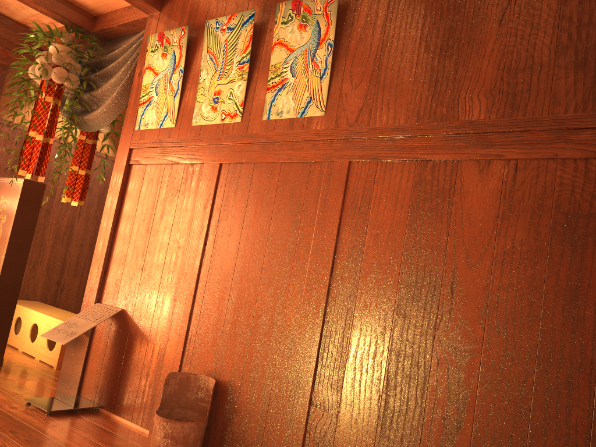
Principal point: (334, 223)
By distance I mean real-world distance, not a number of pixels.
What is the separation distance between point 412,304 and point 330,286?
381 mm

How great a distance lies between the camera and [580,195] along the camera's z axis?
66.4 inches

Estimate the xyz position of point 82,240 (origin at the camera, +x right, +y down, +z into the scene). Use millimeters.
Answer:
(-2664, 182, 5447)

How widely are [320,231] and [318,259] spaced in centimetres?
12

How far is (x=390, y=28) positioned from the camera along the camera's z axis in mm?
2226

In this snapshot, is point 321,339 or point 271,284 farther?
point 271,284

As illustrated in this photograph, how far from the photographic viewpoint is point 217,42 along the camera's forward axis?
2.81 m

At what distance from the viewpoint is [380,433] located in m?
1.90

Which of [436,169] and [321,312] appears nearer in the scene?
[436,169]

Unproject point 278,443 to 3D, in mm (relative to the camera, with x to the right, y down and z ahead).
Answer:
(-230, 909, 2129)

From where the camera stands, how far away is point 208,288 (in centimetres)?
256

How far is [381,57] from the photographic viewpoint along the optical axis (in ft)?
7.29

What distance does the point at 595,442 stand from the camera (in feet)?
5.00

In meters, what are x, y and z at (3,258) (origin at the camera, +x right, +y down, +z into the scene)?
(-2.14, 0.23, 3.33)

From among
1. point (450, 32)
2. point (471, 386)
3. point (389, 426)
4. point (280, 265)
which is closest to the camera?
point (471, 386)

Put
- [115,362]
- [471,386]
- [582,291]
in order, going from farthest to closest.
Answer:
[115,362] → [471,386] → [582,291]

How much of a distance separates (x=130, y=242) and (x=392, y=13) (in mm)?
1922

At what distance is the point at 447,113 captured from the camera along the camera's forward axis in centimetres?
199

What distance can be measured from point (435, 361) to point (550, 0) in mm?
1362

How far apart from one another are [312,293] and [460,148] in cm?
85

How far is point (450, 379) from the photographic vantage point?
70.9 inches

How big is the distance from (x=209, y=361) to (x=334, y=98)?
4.47ft
